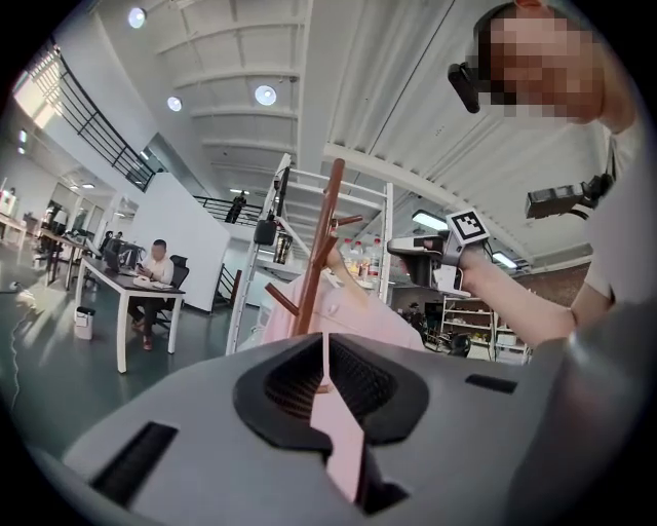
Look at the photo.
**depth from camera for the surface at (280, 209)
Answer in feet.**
2.1 ft

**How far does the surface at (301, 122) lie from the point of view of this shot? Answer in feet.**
3.5 ft

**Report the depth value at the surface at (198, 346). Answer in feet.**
5.4 ft

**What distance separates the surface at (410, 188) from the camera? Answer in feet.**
5.5 ft

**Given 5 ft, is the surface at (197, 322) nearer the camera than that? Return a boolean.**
False

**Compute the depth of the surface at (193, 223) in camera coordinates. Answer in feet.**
10.0 ft

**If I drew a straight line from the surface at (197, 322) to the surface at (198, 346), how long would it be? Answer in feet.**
3.5 ft

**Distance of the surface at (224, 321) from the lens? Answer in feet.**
9.9 ft

